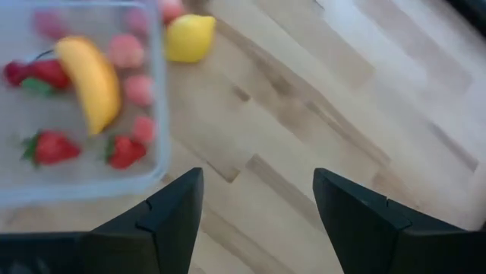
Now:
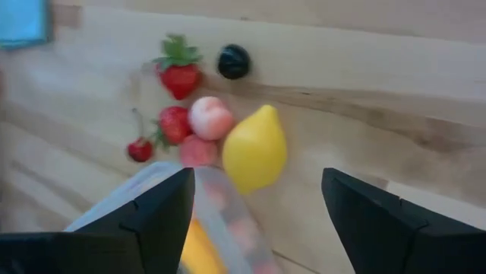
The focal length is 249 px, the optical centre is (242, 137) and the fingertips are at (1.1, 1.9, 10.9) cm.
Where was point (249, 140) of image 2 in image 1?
[194, 25]
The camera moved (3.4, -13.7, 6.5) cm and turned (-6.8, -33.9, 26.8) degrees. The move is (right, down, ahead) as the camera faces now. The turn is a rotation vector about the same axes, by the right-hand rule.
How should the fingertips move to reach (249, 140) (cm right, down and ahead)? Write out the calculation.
In image 1: (194, 25)
Lens distortion: small
Corrected for the turn = (194, 25) rotated by (6.8, 33.9, -26.8) degrees = (285, -11)
Parallax in y = -11 - 140 = -151 px
Pixels from centre = -11 - 137 = -148 px
Depth = (focal length * move down - pixels from centre * move ahead) / parallax = (249 * (-13.7) - (-148) * 6.5) / (-151) = (-3411.3 - (-962)) / (-151) = -2449.3 / (-151) = 16.2 cm
Right of the camera = (x - centre x) * depth / focal length = (249 - 242) * 16.2 / 249 = 0.5 cm
Down from the camera = (y - centre y) * depth / focal length = (140 - 137) * 16.2 / 249 = 0.2 cm
Offset = (right, down, depth) - fingertips = (0.5, 0.2, 16.2) - (1.1, 1.9, 10.9) = (-0.6, -1.7, 5.3) cm
Between the fingers? no
